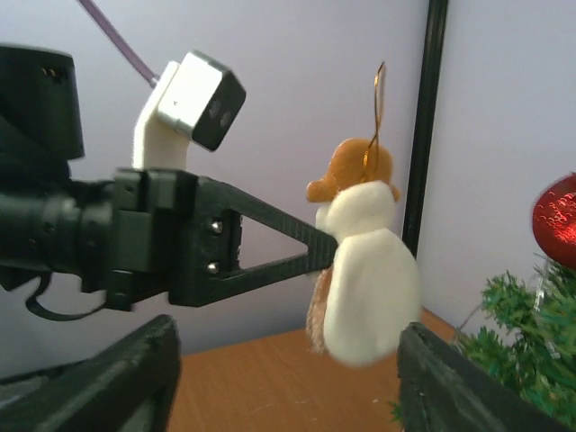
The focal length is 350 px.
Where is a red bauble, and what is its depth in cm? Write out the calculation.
Location: (554, 209)
Endpoints: (554, 184), (554, 260)
Size in the image = 260 - 184 = 76 px
Actual size ~ 3.8 cm
Depth = focal length * actual size / size in the image = 350 * 3.8 / 76 = 17.5 cm
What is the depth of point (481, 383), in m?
0.062
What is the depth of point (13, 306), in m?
0.570
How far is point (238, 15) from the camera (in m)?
0.593
